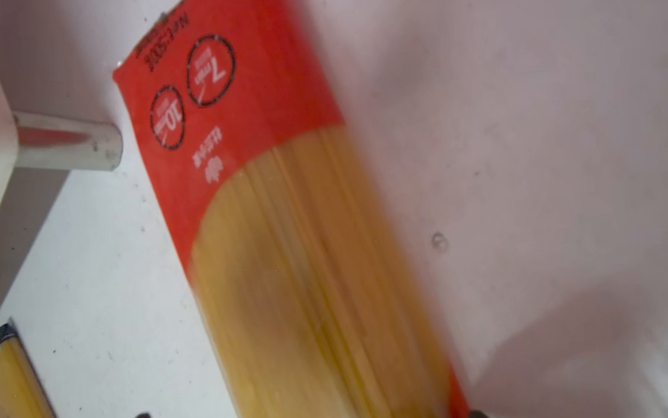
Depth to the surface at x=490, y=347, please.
10.1 cm
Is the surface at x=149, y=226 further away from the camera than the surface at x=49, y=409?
no
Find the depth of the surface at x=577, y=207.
9.2 cm
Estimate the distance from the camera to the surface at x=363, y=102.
11.6 cm
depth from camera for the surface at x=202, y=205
11.4 cm
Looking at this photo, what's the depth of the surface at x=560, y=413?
9.4 cm
